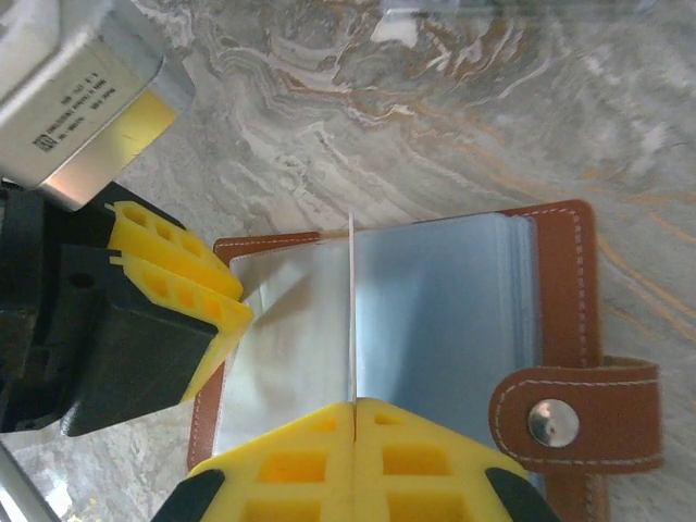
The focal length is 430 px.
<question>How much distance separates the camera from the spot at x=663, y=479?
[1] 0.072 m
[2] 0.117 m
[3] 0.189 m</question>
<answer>2</answer>
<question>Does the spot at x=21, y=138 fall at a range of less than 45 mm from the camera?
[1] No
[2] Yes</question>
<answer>1</answer>
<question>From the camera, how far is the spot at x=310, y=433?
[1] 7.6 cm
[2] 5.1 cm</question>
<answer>1</answer>
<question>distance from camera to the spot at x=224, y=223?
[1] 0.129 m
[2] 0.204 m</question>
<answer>2</answer>
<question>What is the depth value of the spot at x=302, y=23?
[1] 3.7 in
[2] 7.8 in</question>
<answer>2</answer>
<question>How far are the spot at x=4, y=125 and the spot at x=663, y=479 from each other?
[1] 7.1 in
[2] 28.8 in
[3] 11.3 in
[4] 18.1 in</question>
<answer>1</answer>
